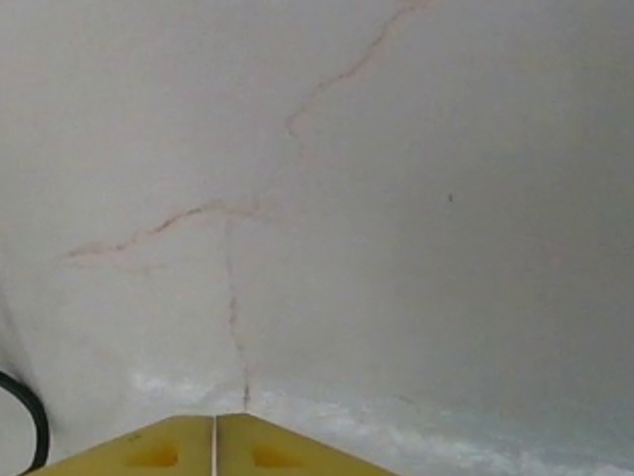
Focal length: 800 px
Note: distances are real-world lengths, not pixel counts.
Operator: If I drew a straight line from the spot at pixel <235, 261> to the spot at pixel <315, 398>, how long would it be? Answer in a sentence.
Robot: A straight line from the spot at pixel <235, 261> to the spot at pixel <315, 398> would be 27 mm long.
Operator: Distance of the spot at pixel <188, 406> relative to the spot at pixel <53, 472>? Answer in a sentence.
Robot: The estimated distance from the spot at pixel <188, 406> to the spot at pixel <53, 472> is 77 mm.
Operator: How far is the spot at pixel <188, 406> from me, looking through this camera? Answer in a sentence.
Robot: Looking through the camera, the spot at pixel <188, 406> is about 151 mm away.
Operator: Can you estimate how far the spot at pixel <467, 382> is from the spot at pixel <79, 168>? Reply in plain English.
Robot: Straight-line distance, the spot at pixel <79, 168> to the spot at pixel <467, 382>: 79 mm.
